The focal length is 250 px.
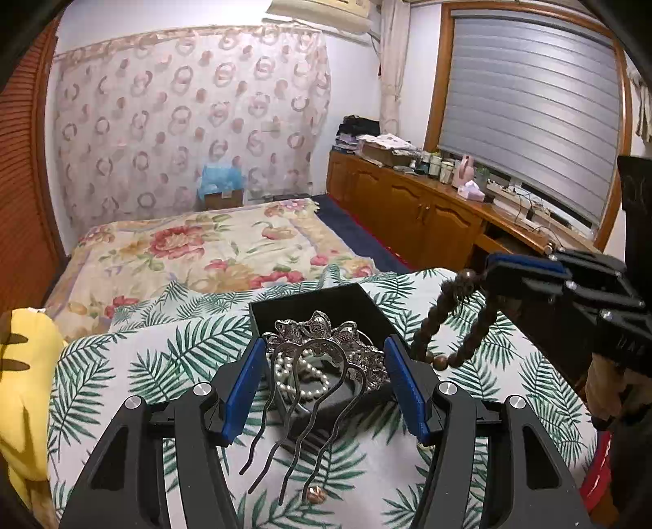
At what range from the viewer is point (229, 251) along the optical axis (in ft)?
3.105

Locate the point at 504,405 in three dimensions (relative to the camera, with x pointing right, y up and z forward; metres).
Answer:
(0.061, -0.044, 0.061)

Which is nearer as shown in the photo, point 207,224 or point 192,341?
point 192,341

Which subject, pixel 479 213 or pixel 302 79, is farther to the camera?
pixel 302 79

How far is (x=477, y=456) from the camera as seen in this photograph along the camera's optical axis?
172mm

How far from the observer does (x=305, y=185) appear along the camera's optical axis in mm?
2129

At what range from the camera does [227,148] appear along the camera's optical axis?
1.677m

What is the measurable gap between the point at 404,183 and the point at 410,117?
0.775 metres

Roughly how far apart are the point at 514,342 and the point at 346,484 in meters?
0.331

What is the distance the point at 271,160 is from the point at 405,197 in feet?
3.682

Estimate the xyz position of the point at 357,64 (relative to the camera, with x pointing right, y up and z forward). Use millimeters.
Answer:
(288, 1931, 1653)

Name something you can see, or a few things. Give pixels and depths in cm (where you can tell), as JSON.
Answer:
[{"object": "black box", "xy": [318, 301], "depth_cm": 27.6}, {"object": "leaf-print cloth", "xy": [135, 366], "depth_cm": 20.7}, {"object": "silver hair comb", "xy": [326, 346], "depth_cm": 12.3}, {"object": "brown bead bracelet", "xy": [448, 326]}]

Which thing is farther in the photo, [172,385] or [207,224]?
[207,224]

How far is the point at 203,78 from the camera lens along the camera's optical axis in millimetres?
1230

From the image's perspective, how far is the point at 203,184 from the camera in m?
1.686

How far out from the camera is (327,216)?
4.290ft

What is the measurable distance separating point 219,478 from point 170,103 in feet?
6.762

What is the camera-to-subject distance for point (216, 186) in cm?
169.5
